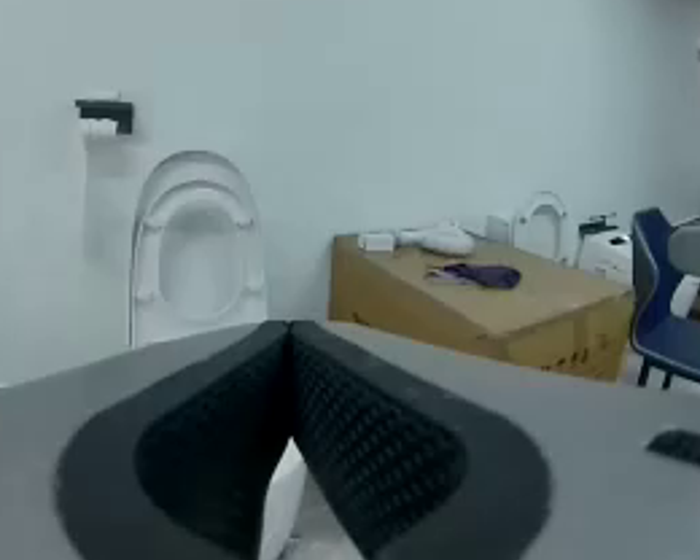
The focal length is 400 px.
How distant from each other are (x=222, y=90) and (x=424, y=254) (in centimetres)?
87.5

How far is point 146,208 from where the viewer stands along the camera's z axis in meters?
0.991

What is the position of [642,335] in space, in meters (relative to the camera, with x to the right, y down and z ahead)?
(0.966, 0.240, 1.314)

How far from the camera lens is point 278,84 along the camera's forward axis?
1.237m

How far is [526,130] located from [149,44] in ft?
5.597

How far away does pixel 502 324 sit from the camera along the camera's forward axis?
923 millimetres

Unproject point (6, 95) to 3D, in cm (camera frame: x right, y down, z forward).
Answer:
(-102.8, -47.7, 86.9)

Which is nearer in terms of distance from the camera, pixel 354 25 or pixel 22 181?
pixel 22 181

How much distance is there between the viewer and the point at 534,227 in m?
1.672

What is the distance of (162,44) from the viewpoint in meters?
1.021

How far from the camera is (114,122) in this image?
97.8 centimetres

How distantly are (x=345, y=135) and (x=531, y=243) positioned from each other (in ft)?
2.938

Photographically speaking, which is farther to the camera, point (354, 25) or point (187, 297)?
point (354, 25)

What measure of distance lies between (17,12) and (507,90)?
198.7 cm

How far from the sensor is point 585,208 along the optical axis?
2243mm

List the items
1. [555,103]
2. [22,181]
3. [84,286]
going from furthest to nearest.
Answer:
[555,103], [84,286], [22,181]

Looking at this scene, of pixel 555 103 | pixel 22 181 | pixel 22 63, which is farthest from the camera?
pixel 555 103

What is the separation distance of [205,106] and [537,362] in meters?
1.163

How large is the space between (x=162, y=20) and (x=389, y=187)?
1031 mm

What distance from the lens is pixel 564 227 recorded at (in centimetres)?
177.5

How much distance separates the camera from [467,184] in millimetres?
1752

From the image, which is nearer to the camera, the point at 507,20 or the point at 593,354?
the point at 593,354

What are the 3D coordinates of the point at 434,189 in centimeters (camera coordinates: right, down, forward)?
(35.8, -35.9, 167.9)
